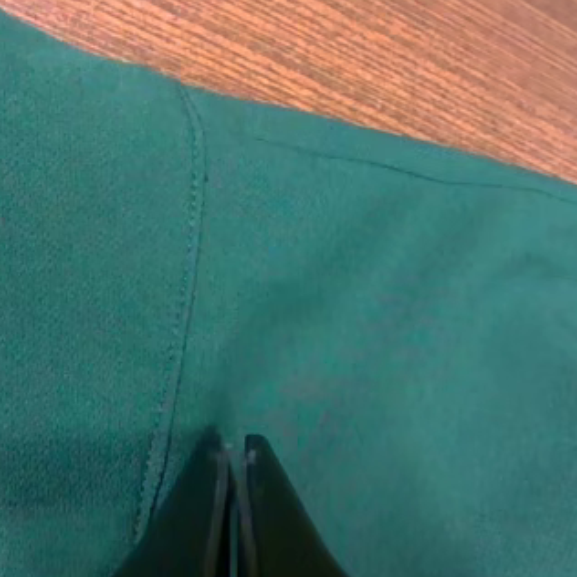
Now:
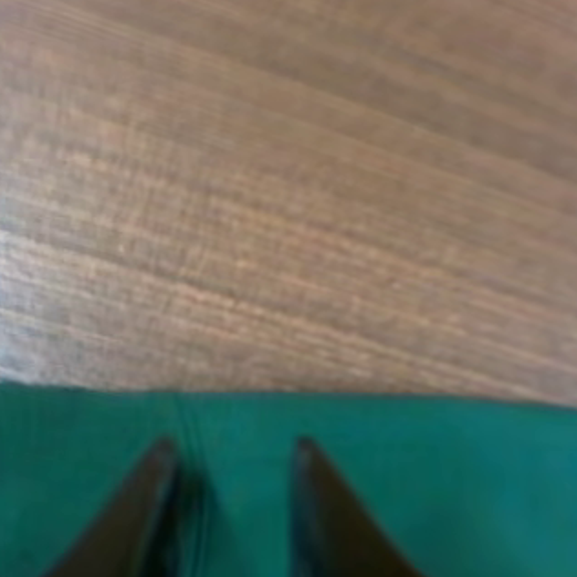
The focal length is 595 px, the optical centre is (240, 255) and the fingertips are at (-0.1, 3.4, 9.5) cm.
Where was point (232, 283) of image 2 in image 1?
[172, 0]
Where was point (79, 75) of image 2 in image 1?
out of view
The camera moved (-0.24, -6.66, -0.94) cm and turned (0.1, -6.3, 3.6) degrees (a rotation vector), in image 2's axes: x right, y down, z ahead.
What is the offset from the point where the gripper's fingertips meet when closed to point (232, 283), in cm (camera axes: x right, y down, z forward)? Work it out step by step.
Match in image 1: (172, 0)
Lens distortion: small
Corrected for the turn = (172, 0) rotated by (-0.1, 6.3, -3.6) degrees = (222, 6)
Parallax in y = 6 - 283 = -277 px
Pixels from centre = 6 - 255 = -249 px
Depth = (focal length * move down - pixels from centre * move ahead) / parallax = (595 * (-6.66) - (-249) * (-0.94)) / (-277) = (-3962.7 - 234.06) / (-277) = -4196.76 / (-277) = 15.2 cm
Right of the camera = (x - centre x) * depth / focal length = (232 - 240) * 15.2 / 595 = -0.2 cm
Down from the camera = (y - centre y) * depth / focal length = (283 - 255) * 15.2 / 595 = 0.7 cm
From the fingertips = (right, down, depth) - fingertips = (-0.2, 0.7, 15.2) - (-0.1, 3.4, 9.5) = (-0.1, -2.7, 5.7) cm
Between the fingers? no
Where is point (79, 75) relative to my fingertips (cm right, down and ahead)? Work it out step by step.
Match in image 1: out of view, so can't triangulate
Depth: about 16.2 cm
Right of the camera = (x - centre x) * depth / focal length = (79 - 240) * 16.2 / 595 = -4.4 cm
Down from the camera = (y - centre y) * depth / focal length = (75 - 255) * 16.2 / 595 = -4.9 cm
From the fingertips = (right, down, depth) - fingertips = (-4.4, -4.9, 16.2) - (-0.1, 3.4, 9.5) = (-4.3, -8.3, 6.7) cm
Between the fingers? no
